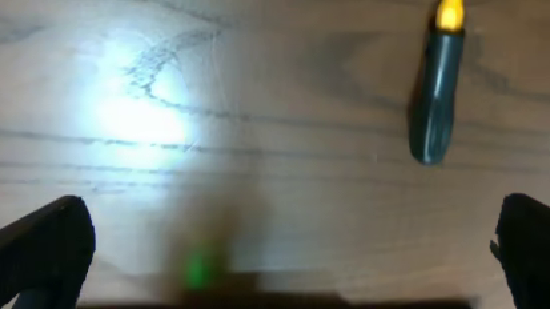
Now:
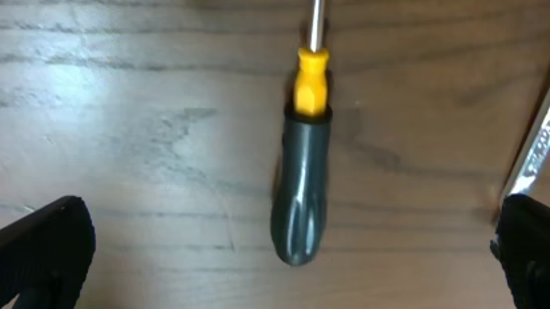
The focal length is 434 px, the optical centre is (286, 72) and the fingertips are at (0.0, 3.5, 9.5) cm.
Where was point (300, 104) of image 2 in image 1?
[444, 23]
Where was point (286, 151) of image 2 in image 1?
[429, 60]
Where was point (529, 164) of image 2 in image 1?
out of view
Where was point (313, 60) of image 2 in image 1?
out of view
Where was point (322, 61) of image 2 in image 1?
out of view
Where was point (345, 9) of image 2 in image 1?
out of view
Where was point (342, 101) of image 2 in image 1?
[469, 27]
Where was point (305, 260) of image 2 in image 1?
[437, 161]
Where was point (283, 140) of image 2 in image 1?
[424, 56]
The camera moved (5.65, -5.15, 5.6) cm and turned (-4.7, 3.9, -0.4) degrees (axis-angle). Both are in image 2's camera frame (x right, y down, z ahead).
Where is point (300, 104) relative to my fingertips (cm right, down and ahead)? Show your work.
In image 1: (444, 23)
Lens distortion: small
With the camera's turn undone = (444, 23) rotated by (4.7, -3.9, 0.4) degrees = (413, -11)
Disparity in y = -11 - 104 = -115 px
Pixels from centre = -11 - 72 = -83 px
Depth = (focal length * move down - pixels from centre * move ahead) / disparity = (434 * (-5.15) - (-83) * 5.6) / (-115) = (-2235.1 - (-464.8)) / (-115) = -1770.3 / (-115) = 15.4 cm
Right of the camera = (x - centre x) * depth / focal length = (300 - 286) * 15.4 / 434 = 0.5 cm
Down from the camera = (y - centre y) * depth / focal length = (104 - 72) * 15.4 / 434 = 1.1 cm
Offset = (right, down, depth) - fingertips = (0.5, 1.1, 15.4) - (0.0, 3.5, 9.5) = (0.5, -2.4, 5.9) cm
Between the fingers? no
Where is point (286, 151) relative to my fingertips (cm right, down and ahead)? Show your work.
In image 1: (429, 60)
Lens distortion: small
With the camera's turn undone = (429, 60) rotated by (4.7, -3.9, 0.4) degrees = (398, 26)
Disparity in y = 26 - 151 = -125 px
Pixels from centre = 26 - 72 = -46 px
Depth = (focal length * move down - pixels from centre * move ahead) / disparity = (434 * (-5.15) - (-46) * 5.6) / (-125) = (-2235.1 - (-257.6)) / (-125) = -1977.5 / (-125) = 15.8 cm
Right of the camera = (x - centre x) * depth / focal length = (286 - 286) * 15.8 / 434 = 0.0 cm
Down from the camera = (y - centre y) * depth / focal length = (151 - 72) * 15.8 / 434 = 2.9 cm
Offset = (right, down, depth) - fingertips = (0.0, 2.9, 15.8) - (0.0, 3.5, 9.5) = (0.0, -0.6, 6.3) cm
Between the fingers? no
